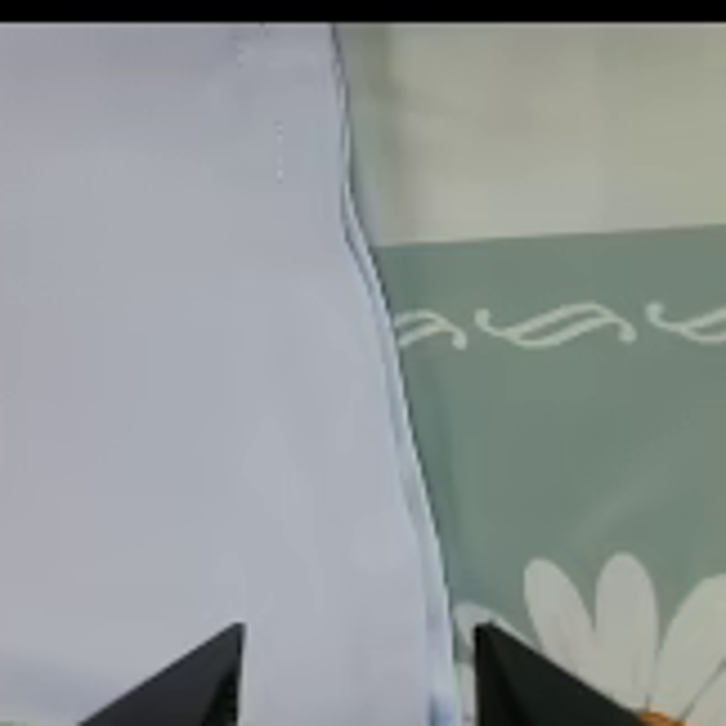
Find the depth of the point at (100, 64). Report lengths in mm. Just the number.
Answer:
248
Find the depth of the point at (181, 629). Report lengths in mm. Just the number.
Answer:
297
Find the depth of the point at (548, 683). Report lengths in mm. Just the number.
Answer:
160
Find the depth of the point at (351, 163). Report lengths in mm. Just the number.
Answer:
237
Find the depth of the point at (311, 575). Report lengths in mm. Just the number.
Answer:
273
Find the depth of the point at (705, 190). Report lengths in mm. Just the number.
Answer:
216
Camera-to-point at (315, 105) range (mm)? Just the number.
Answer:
235
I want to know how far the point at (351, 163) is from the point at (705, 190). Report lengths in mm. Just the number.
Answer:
76
